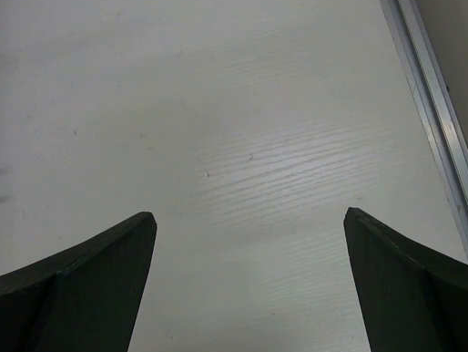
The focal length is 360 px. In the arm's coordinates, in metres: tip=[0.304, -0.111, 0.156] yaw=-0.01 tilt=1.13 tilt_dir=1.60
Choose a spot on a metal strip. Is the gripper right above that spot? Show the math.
Metal strip: pixel (465, 196)
Going straight down, the gripper lands at: (271, 239)
Error right in the picture: about 0.160 m
Error up in the picture: about 0.034 m
Picture right, in the arm's axes = (cos(yaw), sin(yaw)) = (cos(-0.01), sin(-0.01)) = (1.000, -0.010)
Picture up, in the arm's axes = (-sin(yaw), cos(yaw)) = (0.010, 1.000)
Move = error right * picture right + error up * picture up = 0.160 * (1.000, -0.010) + 0.034 * (0.010, 1.000) = (0.160, 0.032) m
Goal = tip + move = (0.304, -0.111) + (0.160, 0.032) = (0.464, -0.079) m
Distance to move = sqrt(0.160^2 + 0.032^2) = 0.163 m
Lined up (within 0.02 m)? 0.163 >= 0.02, so no
